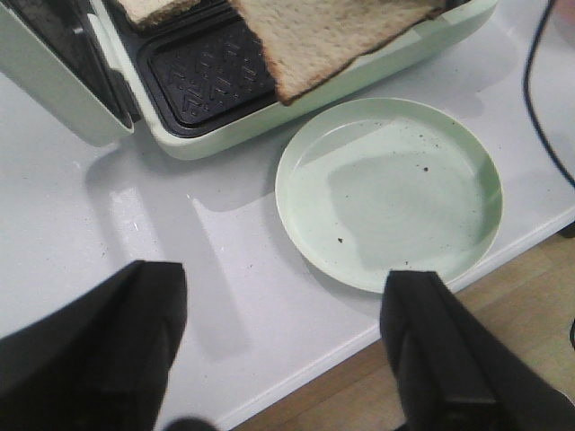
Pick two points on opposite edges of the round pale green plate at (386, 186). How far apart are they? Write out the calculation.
Real span ≈ 18.4 cm
Edge pixels: (278, 209), (498, 177)
Span in the image = √((498 − 278)² + (209 − 177)²) = 222 px
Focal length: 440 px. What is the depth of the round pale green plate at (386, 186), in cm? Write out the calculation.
Depth = focal length × real span / span in the image = 440 × 18.4 / 222 = 36.5 cm
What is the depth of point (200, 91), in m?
0.380
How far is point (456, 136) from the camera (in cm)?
39.3
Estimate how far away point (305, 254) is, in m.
0.345
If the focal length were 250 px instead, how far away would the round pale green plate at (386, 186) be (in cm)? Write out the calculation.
Depth = focal length × real span / span in the image = 250 × 18.4 / 222 = 20.7 cm
